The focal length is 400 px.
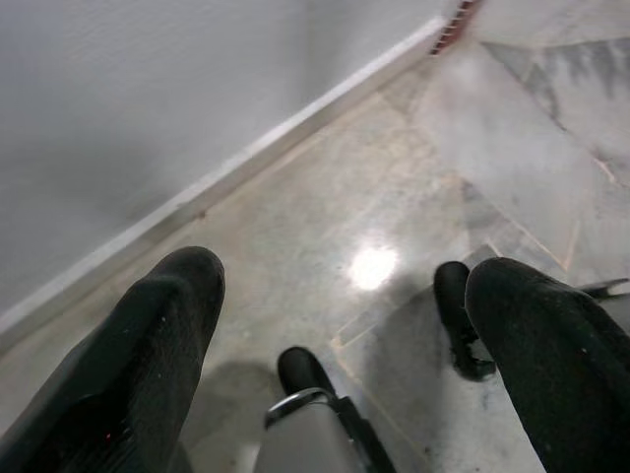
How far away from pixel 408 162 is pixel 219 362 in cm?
46.3

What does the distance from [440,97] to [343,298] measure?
15.86 inches

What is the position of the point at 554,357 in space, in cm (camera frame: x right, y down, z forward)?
(4.1, 2.1, 6.9)

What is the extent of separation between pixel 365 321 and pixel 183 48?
19.19 inches

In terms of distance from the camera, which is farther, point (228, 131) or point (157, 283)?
point (228, 131)

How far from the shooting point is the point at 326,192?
27.02 inches

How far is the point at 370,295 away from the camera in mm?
668

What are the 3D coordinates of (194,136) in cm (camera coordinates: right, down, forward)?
(-14.2, -11.1, 45.3)

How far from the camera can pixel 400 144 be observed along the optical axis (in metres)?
0.708

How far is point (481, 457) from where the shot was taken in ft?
2.114

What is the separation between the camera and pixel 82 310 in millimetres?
626

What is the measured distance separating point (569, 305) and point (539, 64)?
33.14 inches

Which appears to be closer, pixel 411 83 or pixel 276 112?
pixel 276 112

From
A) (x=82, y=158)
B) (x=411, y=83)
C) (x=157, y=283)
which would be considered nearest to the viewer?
(x=157, y=283)

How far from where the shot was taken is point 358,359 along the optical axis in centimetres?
65.3

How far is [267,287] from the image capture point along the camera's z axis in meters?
0.657

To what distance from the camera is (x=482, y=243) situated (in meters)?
0.693

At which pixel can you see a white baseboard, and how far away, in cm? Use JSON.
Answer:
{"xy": [246, 158], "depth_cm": 59.6}
